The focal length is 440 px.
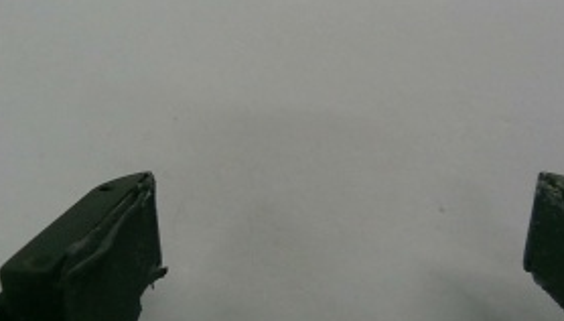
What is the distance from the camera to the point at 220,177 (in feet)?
0.47

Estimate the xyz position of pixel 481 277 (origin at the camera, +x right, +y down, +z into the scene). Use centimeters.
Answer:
(5.8, 3.4, 12.3)

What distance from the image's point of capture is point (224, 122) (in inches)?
6.18

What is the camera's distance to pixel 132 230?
84mm

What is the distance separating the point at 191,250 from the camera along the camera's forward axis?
0.427 ft

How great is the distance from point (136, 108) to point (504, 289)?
0.13m

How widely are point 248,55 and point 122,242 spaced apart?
4.40 inches

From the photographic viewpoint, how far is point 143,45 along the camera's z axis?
0.18 m

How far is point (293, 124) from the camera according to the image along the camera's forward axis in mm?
155

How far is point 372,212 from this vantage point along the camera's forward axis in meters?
0.14

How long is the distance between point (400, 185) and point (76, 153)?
0.356ft

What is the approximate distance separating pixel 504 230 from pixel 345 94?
0.07 meters

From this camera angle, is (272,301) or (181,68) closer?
(272,301)

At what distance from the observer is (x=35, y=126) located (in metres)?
0.16

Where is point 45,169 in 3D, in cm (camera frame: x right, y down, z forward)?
(-7.7, 0.3, 14.8)

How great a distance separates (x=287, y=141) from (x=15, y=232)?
0.09 meters

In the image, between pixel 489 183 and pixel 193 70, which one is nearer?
pixel 489 183

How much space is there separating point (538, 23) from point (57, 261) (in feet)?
0.64

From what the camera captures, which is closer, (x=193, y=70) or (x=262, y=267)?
(x=262, y=267)

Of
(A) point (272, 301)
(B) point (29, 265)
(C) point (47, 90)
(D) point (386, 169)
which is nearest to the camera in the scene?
(B) point (29, 265)

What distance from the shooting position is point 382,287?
123mm

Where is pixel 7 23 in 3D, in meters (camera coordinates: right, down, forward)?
(-0.117, -0.058, 0.193)

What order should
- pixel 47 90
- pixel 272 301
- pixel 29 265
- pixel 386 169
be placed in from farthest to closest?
1. pixel 47 90
2. pixel 386 169
3. pixel 272 301
4. pixel 29 265
